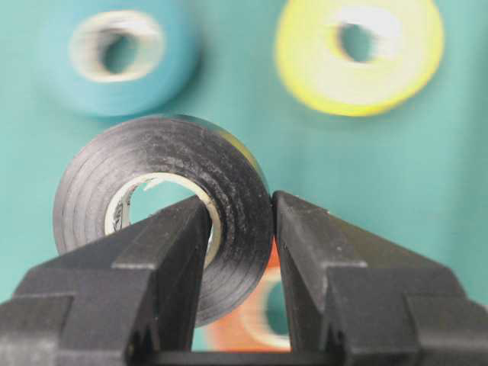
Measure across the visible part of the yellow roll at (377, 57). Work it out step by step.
True span: about 8.9 cm
Endpoints: (276, 57), (440, 57)
Span in pixels = 440 - 276 = 164 px
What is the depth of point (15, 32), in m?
0.262
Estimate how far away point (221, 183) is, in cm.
13.9
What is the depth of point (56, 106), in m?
0.257
